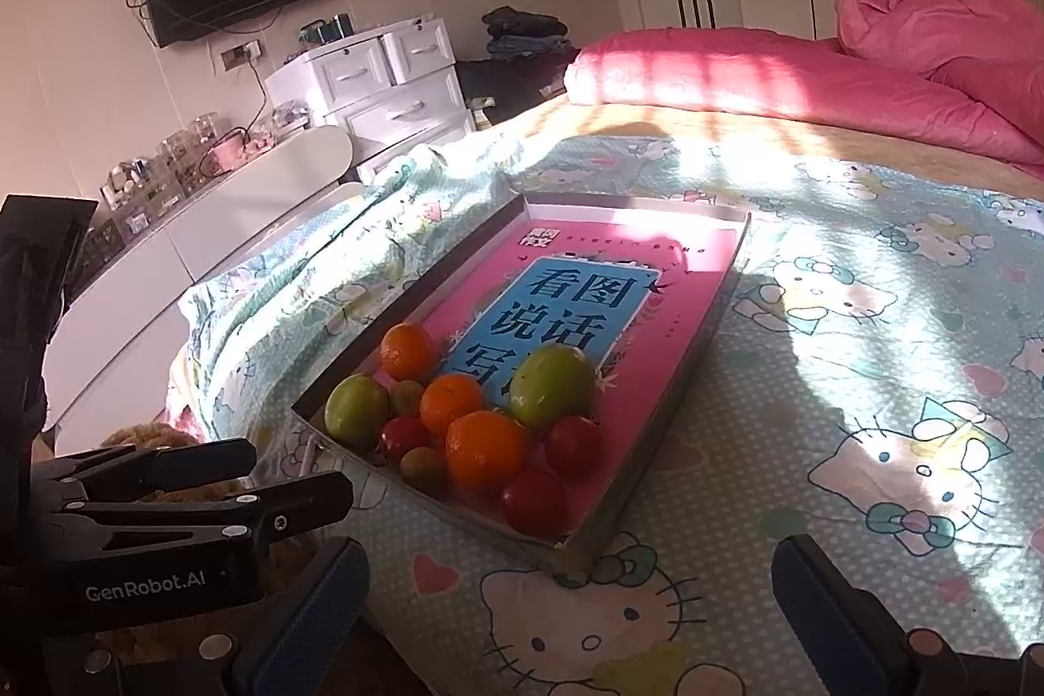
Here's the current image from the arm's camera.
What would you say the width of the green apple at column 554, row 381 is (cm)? 4.7 cm
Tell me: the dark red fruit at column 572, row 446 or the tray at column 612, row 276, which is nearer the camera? the dark red fruit
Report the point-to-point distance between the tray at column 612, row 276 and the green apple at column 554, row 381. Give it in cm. 14.9 cm
